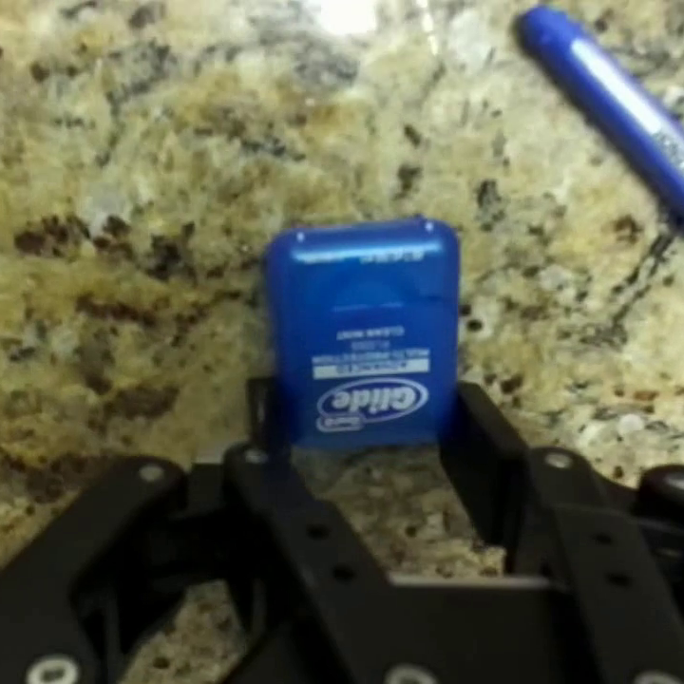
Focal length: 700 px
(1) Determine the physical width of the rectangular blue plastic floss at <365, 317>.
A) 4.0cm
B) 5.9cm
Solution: A
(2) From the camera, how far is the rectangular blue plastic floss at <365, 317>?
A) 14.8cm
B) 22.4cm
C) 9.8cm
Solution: A
